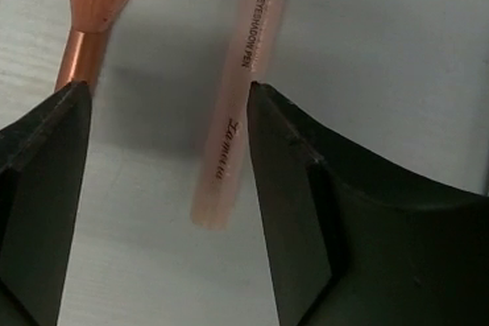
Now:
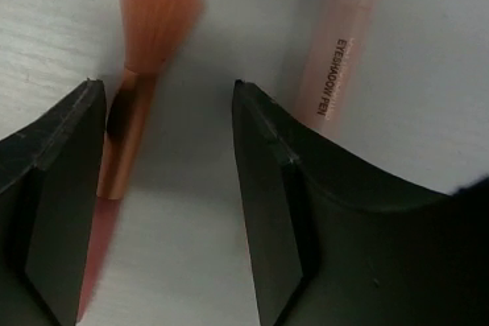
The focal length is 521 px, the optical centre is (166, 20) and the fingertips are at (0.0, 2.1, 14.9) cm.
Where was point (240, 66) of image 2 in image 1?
[177, 26]
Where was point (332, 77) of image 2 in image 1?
[254, 32]
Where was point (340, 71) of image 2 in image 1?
[261, 27]
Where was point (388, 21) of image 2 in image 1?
out of view
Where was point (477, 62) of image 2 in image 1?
[388, 20]
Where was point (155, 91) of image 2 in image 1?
[99, 48]
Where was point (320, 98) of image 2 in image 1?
[244, 51]
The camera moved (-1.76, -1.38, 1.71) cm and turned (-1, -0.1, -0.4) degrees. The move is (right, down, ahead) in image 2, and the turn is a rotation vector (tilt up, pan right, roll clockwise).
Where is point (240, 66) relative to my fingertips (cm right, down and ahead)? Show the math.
Match in image 1: (177, 26)
Lens distortion: small
Without the rotation = (177, 26) rotated by (1, 0.1, 0.4) degrees = (178, 17)
Parallax in x = 178 - 240 = -62 px
Pixels from centre = 178 - 166 = 12 px
Depth = (focal length * move right - pixels from centre * move ahead) / parallax = (521 * (-1.76) - 12 * 1.71) / (-62) = (-916.96 - 20.52) / (-62) = -937.48 / (-62) = 15.1 cm
Right of the camera = (x - centre x) * depth / focal length = (240 - 166) * 15.1 / 521 = 2.1 cm
Down from the camera = (y - centre y) * depth / focal length = (66 - 20) * 15.1 / 521 = 1.3 cm
Offset = (right, down, depth) - fingertips = (2.1, 1.3, 15.1) - (0.0, 2.1, 14.9) = (2.1, -0.8, 0.2) cm
Would the fingertips close on that exact spot? maybe
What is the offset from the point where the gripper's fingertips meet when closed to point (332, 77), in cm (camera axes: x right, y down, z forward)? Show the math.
Match in image 1: (254, 32)
Lens distortion: small
Without the rotation = (254, 32) rotated by (1, 0.1, 0.4) degrees = (255, 24)
Parallax in x = 255 - 332 = -77 px
Pixels from centre = 255 - 166 = 89 px
Depth = (focal length * move right - pixels from centre * move ahead) / parallax = (521 * (-1.76) - 89 * 1.71) / (-77) = (-916.96 - 152.19) / (-77) = -1069.15 / (-77) = 13.9 cm
Right of the camera = (x - centre x) * depth / focal length = (332 - 166) * 13.9 / 521 = 4.4 cm
Down from the camera = (y - centre y) * depth / focal length = (77 - 20) * 13.9 / 521 = 1.5 cm
Offset = (right, down, depth) - fingertips = (4.4, 1.5, 13.9) - (0.0, 2.1, 14.9) = (4.4, -0.6, -1.0) cm
Would the fingertips close on that exact spot? maybe
